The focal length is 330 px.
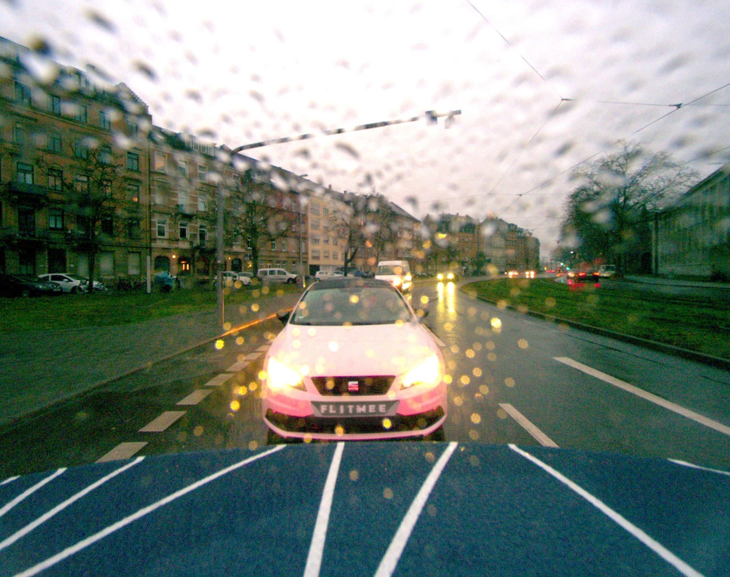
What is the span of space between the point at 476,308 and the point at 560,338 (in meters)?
6.13

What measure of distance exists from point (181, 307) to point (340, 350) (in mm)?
13947

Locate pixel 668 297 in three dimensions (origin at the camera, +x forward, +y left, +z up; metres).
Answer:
(17.03, -14.35, -0.38)

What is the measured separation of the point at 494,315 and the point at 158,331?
10.7 metres

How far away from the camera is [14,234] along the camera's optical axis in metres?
25.0

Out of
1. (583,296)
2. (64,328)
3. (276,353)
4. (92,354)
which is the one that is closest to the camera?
(276,353)

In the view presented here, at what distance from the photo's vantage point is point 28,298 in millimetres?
16761

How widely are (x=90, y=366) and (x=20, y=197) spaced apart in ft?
104

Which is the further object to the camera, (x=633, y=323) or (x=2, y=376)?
(x=633, y=323)

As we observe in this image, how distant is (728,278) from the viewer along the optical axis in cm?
2528

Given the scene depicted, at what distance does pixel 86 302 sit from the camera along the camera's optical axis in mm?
16211

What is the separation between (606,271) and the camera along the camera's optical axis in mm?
50232

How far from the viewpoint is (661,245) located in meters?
71.2

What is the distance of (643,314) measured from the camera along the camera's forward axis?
447 inches

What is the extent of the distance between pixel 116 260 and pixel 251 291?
17.5m

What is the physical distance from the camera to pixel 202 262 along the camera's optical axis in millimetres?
45692

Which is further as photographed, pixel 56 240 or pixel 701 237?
pixel 701 237

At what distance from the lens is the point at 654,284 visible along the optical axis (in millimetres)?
29106

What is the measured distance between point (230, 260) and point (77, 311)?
104 feet

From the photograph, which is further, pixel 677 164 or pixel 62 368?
pixel 677 164

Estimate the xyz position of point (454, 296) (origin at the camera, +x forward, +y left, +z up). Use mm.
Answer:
(20814, -5358, -448)

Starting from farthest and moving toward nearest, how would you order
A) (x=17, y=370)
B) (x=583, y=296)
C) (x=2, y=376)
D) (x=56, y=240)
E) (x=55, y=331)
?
(x=56, y=240), (x=583, y=296), (x=55, y=331), (x=17, y=370), (x=2, y=376)

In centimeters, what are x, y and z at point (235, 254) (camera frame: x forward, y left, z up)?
(4399, 1771, 467)
